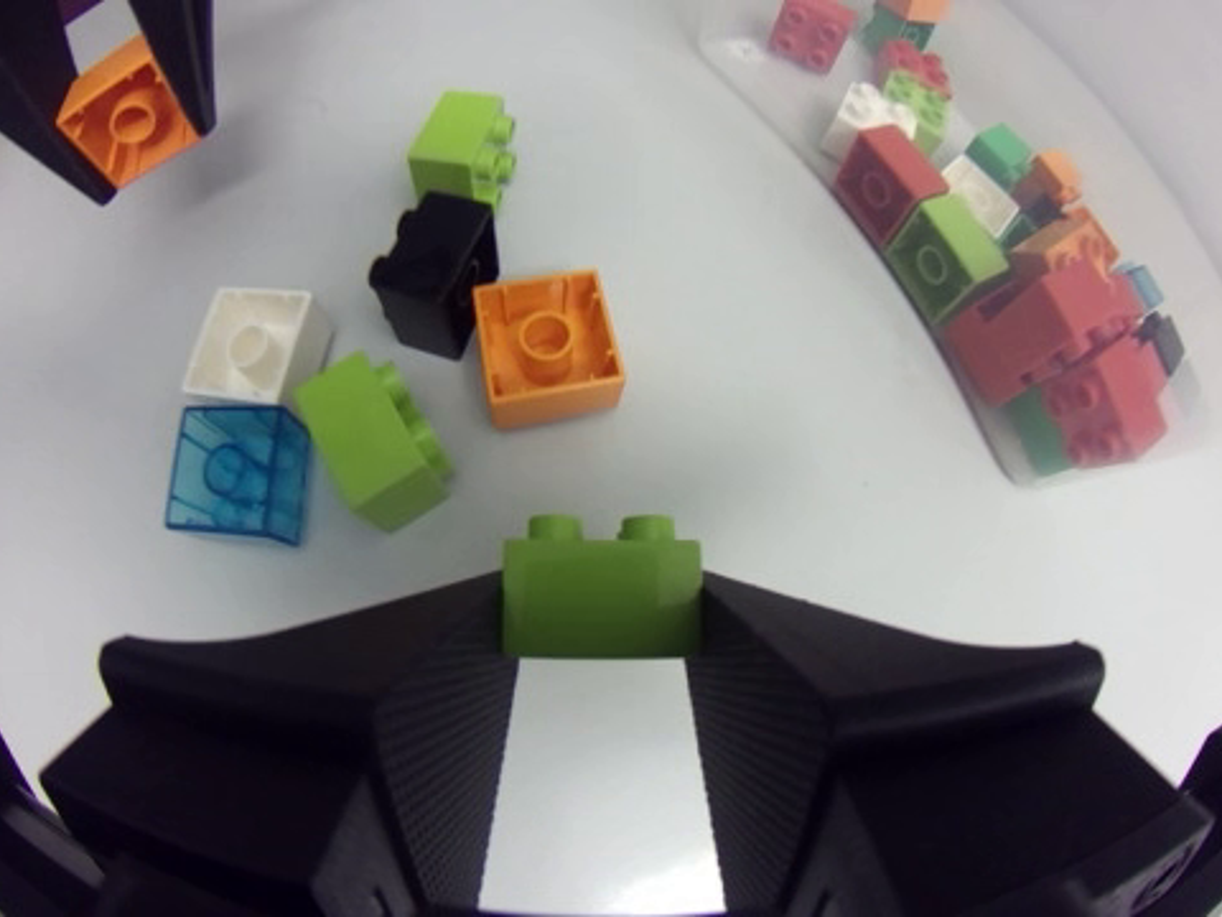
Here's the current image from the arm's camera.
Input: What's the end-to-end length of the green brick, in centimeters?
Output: Around 3 centimeters.
